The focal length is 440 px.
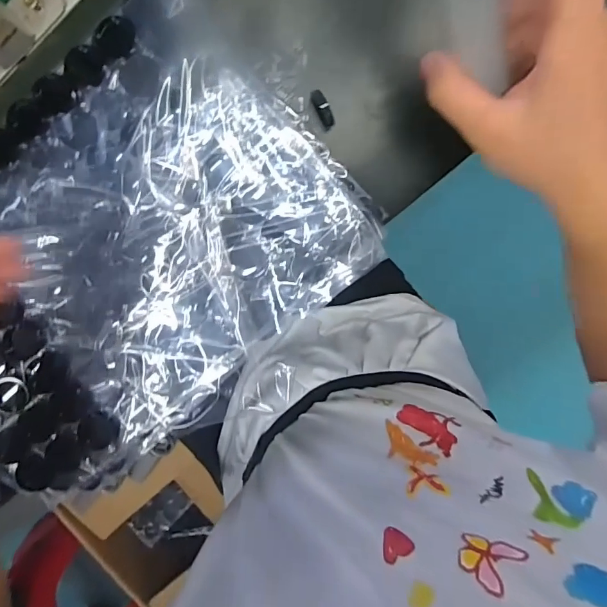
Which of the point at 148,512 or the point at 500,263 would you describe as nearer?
the point at 500,263

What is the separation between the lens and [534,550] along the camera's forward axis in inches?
9.21

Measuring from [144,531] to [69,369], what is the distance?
0.838 m

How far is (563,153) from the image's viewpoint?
0.246m

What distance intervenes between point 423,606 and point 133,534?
3.240 feet

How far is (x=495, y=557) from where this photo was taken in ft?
0.766

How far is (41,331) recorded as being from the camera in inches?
13.23

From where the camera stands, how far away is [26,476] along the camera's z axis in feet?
1.179

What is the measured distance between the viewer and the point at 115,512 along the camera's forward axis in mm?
941

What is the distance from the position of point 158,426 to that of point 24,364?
0.120m

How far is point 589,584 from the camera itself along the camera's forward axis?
0.711 ft

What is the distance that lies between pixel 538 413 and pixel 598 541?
0.376 meters

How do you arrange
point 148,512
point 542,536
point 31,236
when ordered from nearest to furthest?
point 542,536, point 31,236, point 148,512

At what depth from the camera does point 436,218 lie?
61.0cm

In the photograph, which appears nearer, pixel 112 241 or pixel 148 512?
pixel 112 241

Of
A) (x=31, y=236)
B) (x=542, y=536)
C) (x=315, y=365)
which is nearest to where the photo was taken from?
(x=542, y=536)

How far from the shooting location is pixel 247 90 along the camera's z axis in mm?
313

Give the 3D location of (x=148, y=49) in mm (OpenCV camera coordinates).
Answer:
(-115, -189, 284)

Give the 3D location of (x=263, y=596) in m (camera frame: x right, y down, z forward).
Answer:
(-0.027, 0.165, 0.284)

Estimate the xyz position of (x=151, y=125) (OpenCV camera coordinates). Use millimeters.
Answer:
(-113, -131, 291)

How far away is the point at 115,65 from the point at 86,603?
151.3cm

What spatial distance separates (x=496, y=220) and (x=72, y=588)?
144.1 cm

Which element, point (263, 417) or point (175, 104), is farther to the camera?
point (263, 417)
